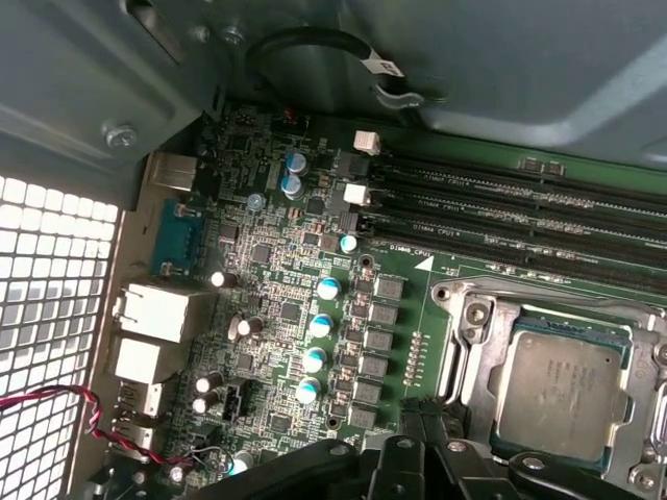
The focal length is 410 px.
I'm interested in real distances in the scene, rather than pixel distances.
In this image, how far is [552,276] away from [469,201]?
4.3cm

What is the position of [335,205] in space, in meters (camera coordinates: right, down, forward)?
(0.001, -0.021, 0.164)

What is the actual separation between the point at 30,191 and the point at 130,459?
114mm

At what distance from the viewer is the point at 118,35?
87 mm

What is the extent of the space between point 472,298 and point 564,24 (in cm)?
9.3

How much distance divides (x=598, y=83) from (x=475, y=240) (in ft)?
0.21

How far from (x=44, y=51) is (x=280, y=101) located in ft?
0.27

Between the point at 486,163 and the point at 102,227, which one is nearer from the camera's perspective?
the point at 102,227

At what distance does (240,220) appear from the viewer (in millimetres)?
173

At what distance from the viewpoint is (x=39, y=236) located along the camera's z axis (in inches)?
4.26

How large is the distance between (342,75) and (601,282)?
0.403ft

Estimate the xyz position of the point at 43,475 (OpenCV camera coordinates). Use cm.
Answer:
(-9.1, 6.8, 12.8)

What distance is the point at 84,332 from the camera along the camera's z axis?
0.440ft

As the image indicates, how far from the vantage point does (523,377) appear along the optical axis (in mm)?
152

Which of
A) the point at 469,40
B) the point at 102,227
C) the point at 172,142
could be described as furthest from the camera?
the point at 172,142

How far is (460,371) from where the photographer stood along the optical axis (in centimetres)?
15.6

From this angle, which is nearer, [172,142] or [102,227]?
[102,227]

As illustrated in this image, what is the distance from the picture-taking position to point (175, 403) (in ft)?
0.56

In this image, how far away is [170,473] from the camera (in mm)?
161

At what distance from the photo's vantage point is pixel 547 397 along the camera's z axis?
0.15 metres

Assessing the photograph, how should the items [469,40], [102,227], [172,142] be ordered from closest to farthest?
[469,40] < [102,227] < [172,142]

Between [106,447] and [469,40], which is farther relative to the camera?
[106,447]

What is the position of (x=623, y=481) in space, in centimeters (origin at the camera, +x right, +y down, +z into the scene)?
(10.5, 8.1, 14.7)
